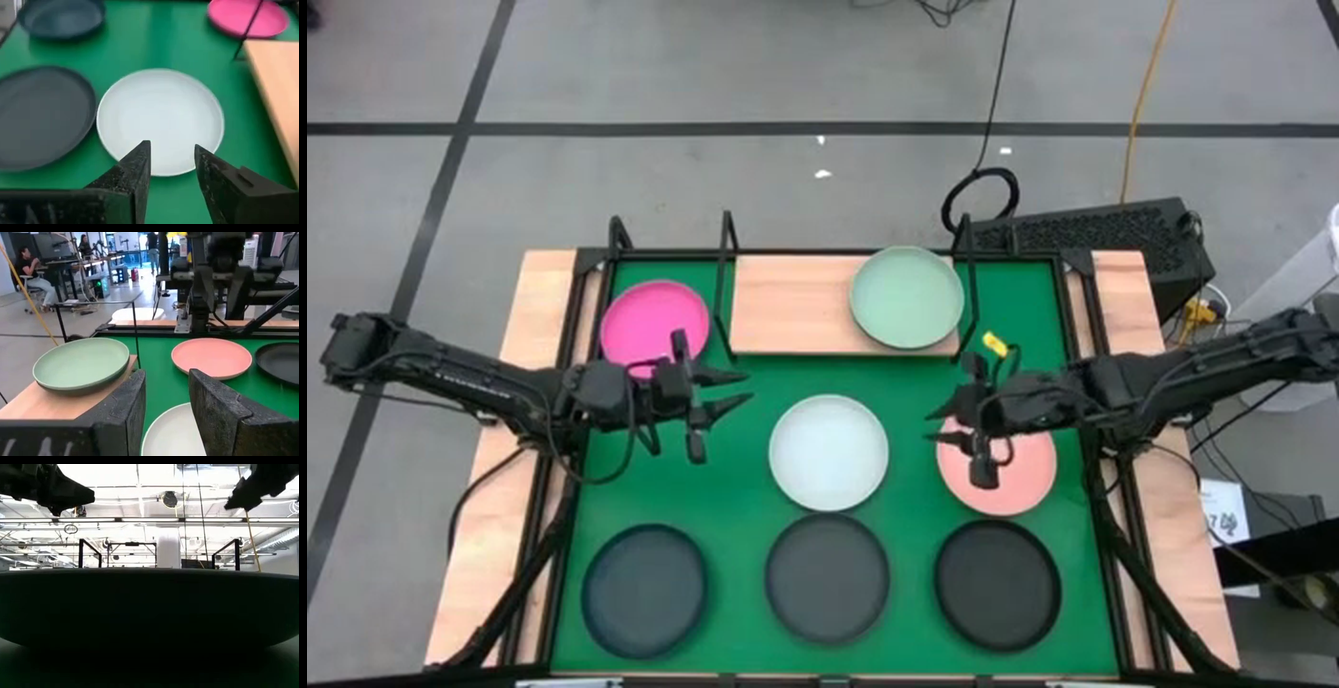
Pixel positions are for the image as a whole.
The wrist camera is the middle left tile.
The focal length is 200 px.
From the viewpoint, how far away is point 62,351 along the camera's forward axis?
18.41 inches

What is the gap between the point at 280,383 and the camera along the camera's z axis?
419mm

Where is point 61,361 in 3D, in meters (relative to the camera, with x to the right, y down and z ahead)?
(-0.197, 0.039, 0.450)

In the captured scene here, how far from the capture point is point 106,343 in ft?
1.592

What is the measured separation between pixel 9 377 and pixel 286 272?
8.439 feet

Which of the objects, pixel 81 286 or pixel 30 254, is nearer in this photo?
pixel 30 254

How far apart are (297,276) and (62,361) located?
1157 millimetres

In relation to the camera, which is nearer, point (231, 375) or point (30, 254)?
point (231, 375)

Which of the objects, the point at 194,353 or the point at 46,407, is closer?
the point at 46,407

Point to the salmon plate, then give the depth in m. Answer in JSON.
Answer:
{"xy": [211, 357], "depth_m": 0.527}

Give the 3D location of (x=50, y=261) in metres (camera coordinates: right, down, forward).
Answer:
(-1.864, -1.567, 3.782)

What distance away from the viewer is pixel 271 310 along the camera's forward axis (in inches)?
23.61

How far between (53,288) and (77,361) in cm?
412.4

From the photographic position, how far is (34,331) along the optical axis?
126.28 inches

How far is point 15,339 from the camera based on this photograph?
3.008 m

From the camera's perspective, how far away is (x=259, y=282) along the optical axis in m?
0.361

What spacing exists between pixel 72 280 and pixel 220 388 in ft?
15.556

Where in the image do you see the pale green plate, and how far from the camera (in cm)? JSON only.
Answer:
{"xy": [80, 364], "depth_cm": 45.0}

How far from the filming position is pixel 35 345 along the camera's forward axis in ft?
9.033
